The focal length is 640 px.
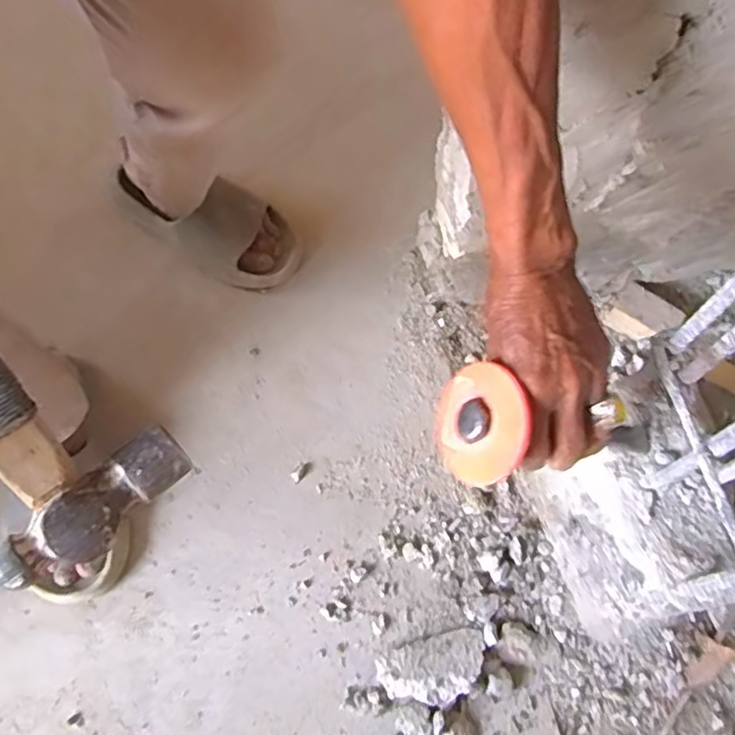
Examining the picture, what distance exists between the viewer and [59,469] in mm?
325

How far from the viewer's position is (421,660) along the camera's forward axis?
24.58 inches

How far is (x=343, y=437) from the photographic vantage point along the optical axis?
73.1cm

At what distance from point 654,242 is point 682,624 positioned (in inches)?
16.12

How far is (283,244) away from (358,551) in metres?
0.390

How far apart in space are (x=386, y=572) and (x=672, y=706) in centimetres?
30.8

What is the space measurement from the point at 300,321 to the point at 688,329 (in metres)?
0.467

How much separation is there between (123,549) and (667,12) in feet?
2.197

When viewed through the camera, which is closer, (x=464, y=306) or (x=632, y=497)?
(x=632, y=497)

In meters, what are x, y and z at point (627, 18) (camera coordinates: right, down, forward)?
(0.177, -0.238, 0.434)

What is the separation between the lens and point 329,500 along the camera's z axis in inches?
27.72

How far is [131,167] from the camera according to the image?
69.6 centimetres

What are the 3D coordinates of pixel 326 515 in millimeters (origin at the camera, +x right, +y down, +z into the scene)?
(-45, 162, 697)

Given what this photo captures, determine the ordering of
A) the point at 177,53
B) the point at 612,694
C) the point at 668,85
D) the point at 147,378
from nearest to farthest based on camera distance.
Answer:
the point at 177,53
the point at 668,85
the point at 612,694
the point at 147,378

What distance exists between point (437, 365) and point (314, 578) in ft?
0.930

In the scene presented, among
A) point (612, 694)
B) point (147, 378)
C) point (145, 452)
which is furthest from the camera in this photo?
point (147, 378)

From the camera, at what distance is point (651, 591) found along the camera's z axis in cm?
53.5

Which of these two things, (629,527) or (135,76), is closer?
(135,76)

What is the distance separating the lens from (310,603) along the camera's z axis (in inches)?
26.06

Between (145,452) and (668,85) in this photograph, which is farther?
(668,85)

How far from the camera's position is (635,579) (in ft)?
1.811

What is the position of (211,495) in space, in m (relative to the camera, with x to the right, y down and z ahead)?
(-0.172, 0.141, 0.702)

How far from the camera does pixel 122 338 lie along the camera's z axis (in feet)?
2.501
